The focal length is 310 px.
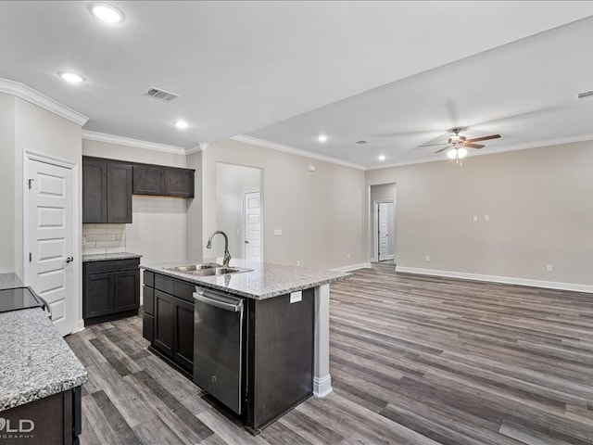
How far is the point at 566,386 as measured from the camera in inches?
102

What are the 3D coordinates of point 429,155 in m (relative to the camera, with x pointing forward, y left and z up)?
(7.38, -3.20, 1.62)

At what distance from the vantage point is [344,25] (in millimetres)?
2070

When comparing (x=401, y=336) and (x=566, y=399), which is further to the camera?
(x=401, y=336)

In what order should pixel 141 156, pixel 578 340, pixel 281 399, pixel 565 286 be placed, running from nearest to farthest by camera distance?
pixel 281 399 → pixel 578 340 → pixel 141 156 → pixel 565 286

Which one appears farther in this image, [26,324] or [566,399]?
[566,399]

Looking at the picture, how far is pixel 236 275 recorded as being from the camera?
8.70ft

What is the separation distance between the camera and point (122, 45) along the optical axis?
233cm

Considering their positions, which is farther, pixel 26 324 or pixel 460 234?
pixel 460 234

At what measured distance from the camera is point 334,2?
1.85 meters

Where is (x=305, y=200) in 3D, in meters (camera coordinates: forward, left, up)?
(6.91, -0.20, 0.49)

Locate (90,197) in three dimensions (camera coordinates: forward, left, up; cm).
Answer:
(430, 289, 34)

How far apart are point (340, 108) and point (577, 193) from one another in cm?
513

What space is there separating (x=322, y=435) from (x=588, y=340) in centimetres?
358

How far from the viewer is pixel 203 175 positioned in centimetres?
520

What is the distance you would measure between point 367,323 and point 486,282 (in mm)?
4130

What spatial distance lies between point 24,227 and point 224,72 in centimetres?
257

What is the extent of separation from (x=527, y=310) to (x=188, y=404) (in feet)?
16.3

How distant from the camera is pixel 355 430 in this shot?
2.04 meters

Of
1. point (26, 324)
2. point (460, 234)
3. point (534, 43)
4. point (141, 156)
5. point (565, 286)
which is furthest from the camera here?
point (460, 234)

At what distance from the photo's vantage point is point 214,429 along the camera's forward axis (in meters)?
2.06

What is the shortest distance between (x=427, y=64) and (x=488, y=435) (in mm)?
2774

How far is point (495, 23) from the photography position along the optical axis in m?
2.03
